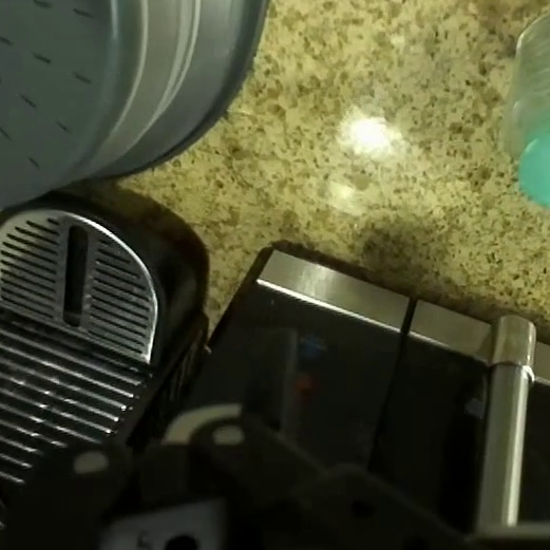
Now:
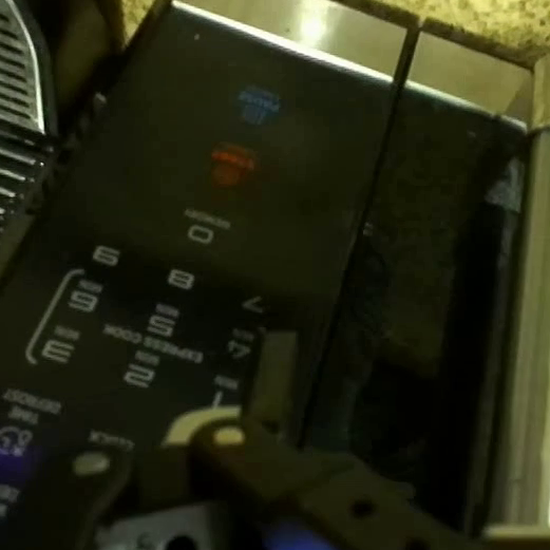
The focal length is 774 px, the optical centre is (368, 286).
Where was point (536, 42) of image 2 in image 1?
[498, 306]
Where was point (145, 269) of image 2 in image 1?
hidden
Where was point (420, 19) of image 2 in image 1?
[417, 291]
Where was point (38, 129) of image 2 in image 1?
[144, 360]
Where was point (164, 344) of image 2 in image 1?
hidden
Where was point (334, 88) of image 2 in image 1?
[361, 335]
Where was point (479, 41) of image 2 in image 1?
[458, 305]
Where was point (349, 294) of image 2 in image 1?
[373, 470]
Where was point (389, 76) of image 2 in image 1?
[397, 328]
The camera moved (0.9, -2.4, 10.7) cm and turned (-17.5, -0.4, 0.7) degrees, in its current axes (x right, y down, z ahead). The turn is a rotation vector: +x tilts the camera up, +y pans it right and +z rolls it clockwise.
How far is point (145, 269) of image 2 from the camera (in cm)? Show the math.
In image 1: hidden, so can't triangulate
Depth by eye ≈ 18.6 cm
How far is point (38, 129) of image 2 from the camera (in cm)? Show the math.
In image 1: (144, 360)
Lens distortion: small
Without the rotation = (144, 360) rotated by (17.5, 0.4, -0.7) degrees = (146, 124)
Shift in x = 146 − 38 = 108 px
Pixels from centre = 146 − 368 = -222 px
Depth = (focal length × move right − pixels from centre × move ahead) ÷ shift = (774 × 0.9 − (-222) × 10.7) ÷ 108 = (696.6 − (-2375.4)) ÷ 108 = 3072 ÷ 108 = 28.4 cm
